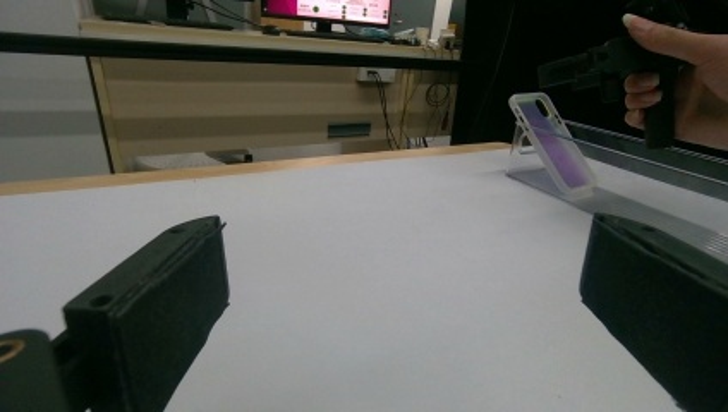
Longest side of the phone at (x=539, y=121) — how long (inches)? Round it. Around 6 inches.
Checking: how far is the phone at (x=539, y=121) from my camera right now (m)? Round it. Around 0.48 metres.
